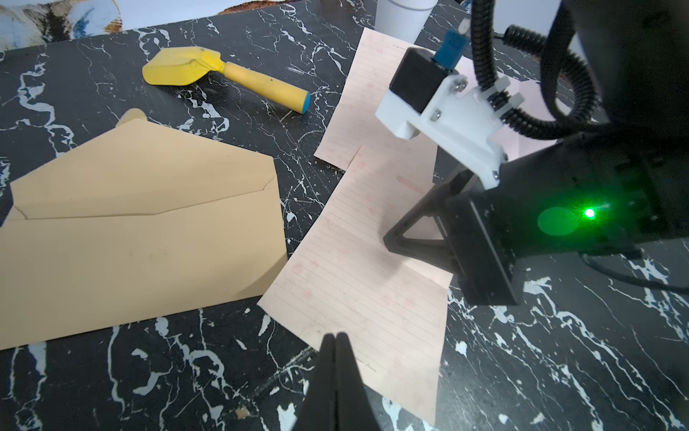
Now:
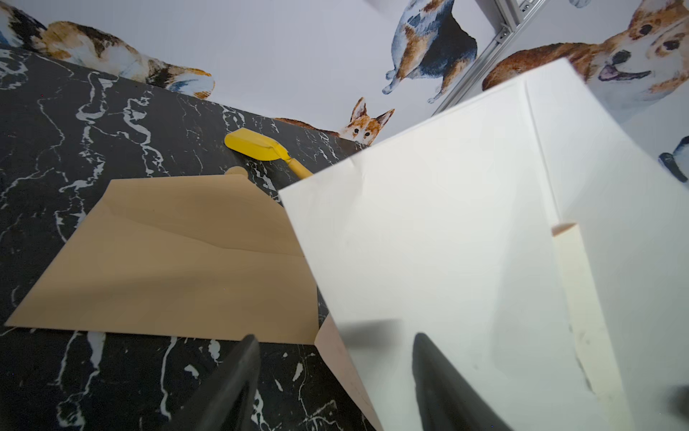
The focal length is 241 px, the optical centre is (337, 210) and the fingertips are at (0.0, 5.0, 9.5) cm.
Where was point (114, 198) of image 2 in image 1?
[22, 201]
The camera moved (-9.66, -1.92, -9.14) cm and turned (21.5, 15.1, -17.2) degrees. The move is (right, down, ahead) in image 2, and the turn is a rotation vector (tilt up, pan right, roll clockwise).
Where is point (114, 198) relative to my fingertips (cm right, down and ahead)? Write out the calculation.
Same point in image 1: (22, 201)
Lens distortion: small
Without the rotation = (22, 201) rotated by (-21.5, -15.1, 17.2) degrees = (-214, 155)
Disparity in x = -214 - 114 = -328 px
Pixels from centre = -214 - 337 = -551 px
Depth = (focal length * move right - pixels from centre * move ahead) / disparity = (241 * (-9.66) - (-551) * (-9.14)) / (-328) = (-2328.06 - 5036.14) / (-328) = -7364.2 / (-328) = 22.5 cm
Right of the camera = (x - centre x) * depth / focal length = (114 - 337) * 22.5 / 241 = -20.8 cm
Down from the camera = (y - centre y) * depth / focal length = (198 - 210) * 22.5 / 241 = -1.1 cm
From the fingertips = (right, down, depth) - fingertips = (-20.8, -1.1, 22.5) - (0.0, 5.0, 9.5) = (-20.8, -6.1, 13.0) cm
Between the fingers? no
